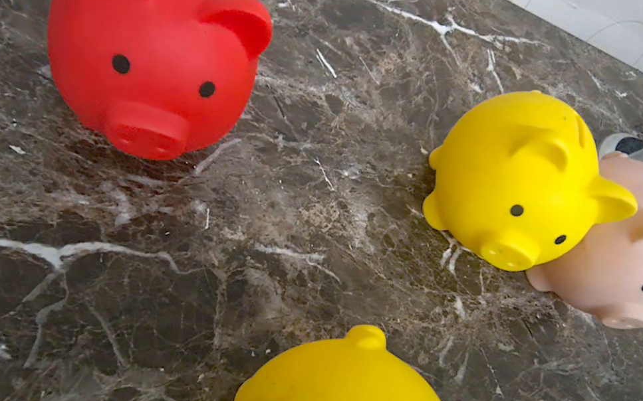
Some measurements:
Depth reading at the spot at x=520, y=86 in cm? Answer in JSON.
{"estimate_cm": 49.4}
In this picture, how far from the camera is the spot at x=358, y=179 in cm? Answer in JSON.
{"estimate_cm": 33.2}
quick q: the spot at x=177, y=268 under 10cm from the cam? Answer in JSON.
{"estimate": false}
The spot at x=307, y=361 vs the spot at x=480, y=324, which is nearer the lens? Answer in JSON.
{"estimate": "spot at x=307, y=361"}
